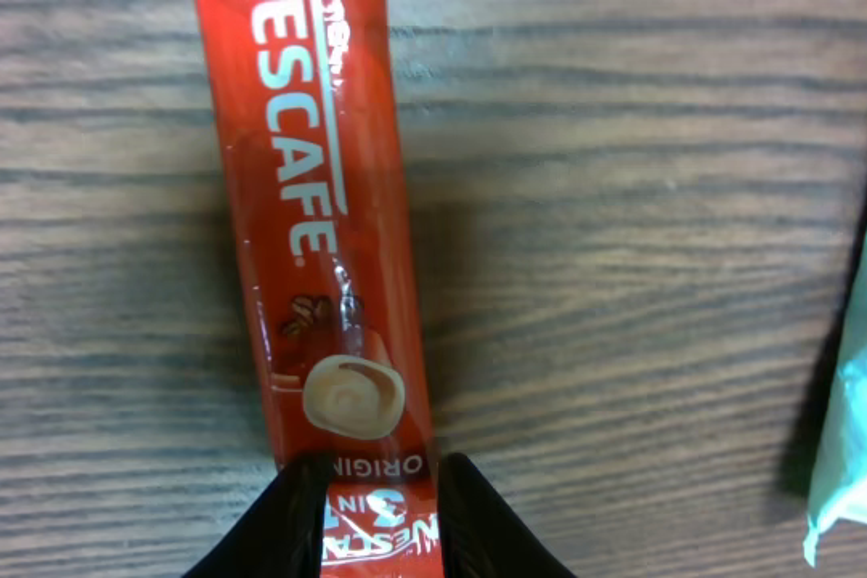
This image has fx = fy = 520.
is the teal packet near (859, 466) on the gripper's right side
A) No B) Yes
B
